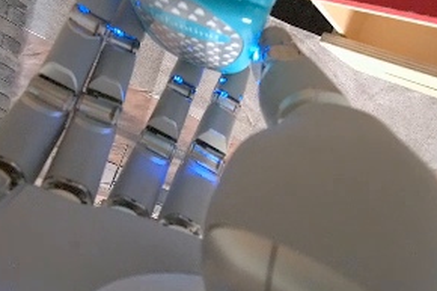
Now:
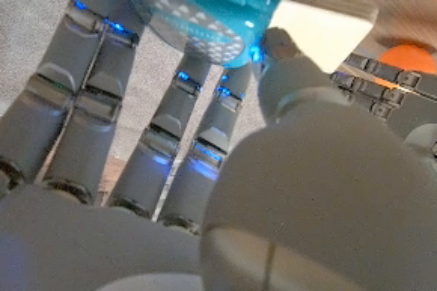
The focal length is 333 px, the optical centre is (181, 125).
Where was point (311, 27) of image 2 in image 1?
out of view
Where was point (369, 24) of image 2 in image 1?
out of view
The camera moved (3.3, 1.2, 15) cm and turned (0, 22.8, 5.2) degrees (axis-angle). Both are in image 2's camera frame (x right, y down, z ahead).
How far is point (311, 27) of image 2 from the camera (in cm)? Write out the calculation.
Same point in image 1: out of view, so can't triangulate
Estimated depth ≈ 18.7 cm
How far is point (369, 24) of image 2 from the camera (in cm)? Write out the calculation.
Same point in image 1: out of view, so can't triangulate
Estimated depth ≈ 15.7 cm
